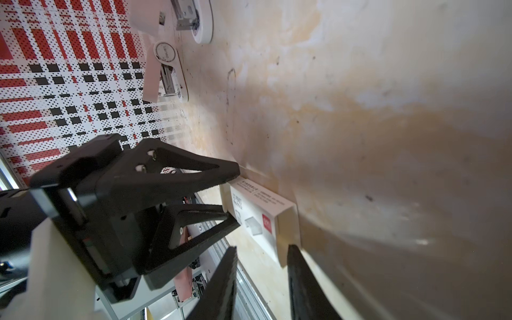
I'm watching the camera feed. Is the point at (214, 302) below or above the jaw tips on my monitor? below
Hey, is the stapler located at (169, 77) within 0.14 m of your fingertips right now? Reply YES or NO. NO
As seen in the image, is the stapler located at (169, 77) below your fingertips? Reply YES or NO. NO
